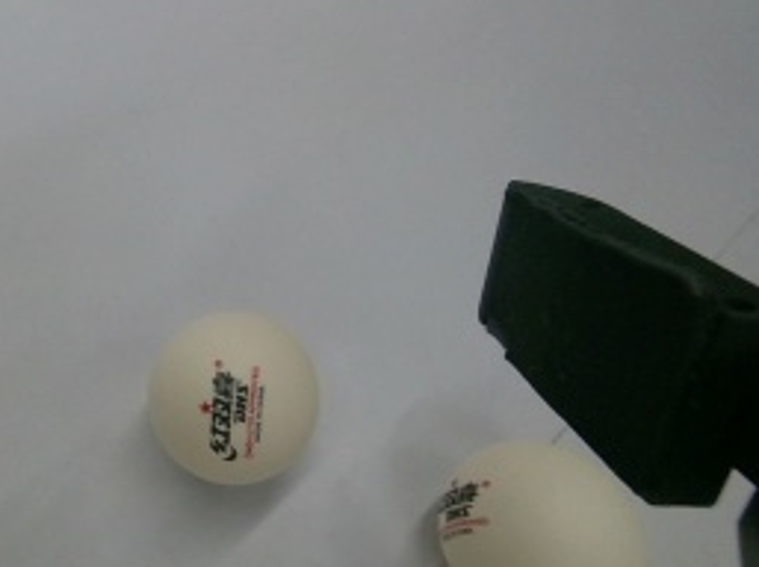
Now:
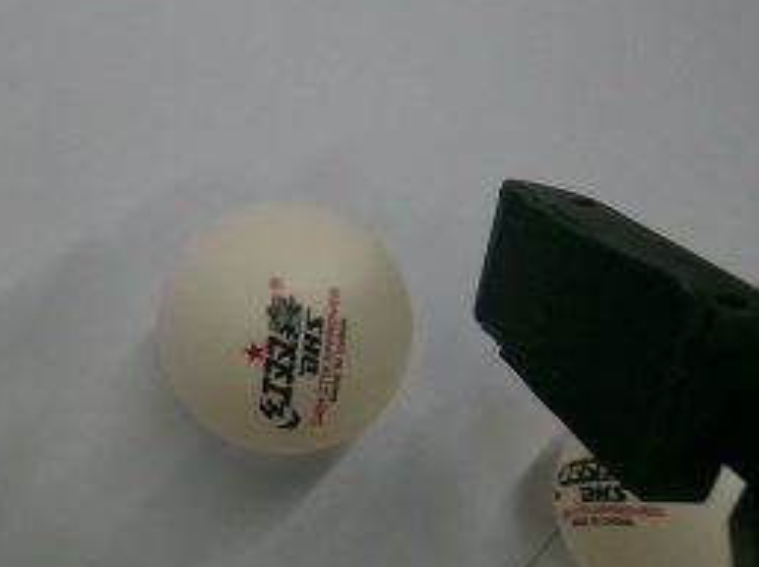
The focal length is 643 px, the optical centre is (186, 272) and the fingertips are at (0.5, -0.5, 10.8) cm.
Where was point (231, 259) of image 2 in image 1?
[195, 346]
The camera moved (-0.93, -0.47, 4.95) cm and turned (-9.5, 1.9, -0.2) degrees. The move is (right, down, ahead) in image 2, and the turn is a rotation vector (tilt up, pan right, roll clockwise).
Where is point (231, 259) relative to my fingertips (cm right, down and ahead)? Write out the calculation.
Match in image 1: (195, 346)
Lens distortion: small
Without the rotation = (195, 346) rotated by (9.5, -1.9, 0.2) degrees = (174, 239)
Disparity in x = 174 - 231 = -57 px
Pixels from centre = 174 - 186 = -12 px
Depth = (focal length * move right - pixels from centre * move ahead) / disparity = (643 * (-0.93) - (-12) * 4.95) / (-57) = (-597.99 - (-59.4)) / (-57) = -538.59 / (-57) = 9.4 cm
Right of the camera = (x - centre x) * depth / focal length = (231 - 186) * 9.4 / 643 = 0.7 cm
Down from the camera = (y - centre y) * depth / focal length = (259 - 272) * 9.4 / 643 = -0.2 cm
From the fingertips = (right, down, depth) - fingertips = (0.7, -0.2, 9.4) - (0.5, -0.5, 10.8) = (0.2, 0.3, -1.4) cm
Between the fingers? yes
